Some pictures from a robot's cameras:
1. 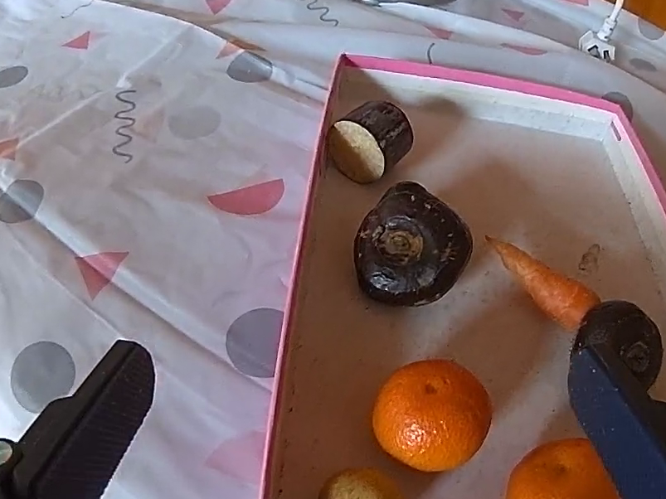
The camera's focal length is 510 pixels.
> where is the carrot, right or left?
right
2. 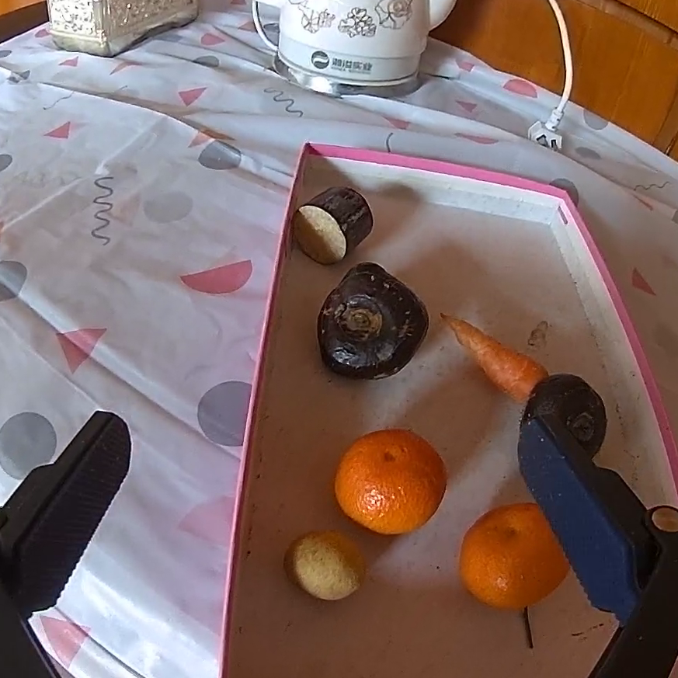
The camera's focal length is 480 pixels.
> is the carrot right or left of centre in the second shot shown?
right
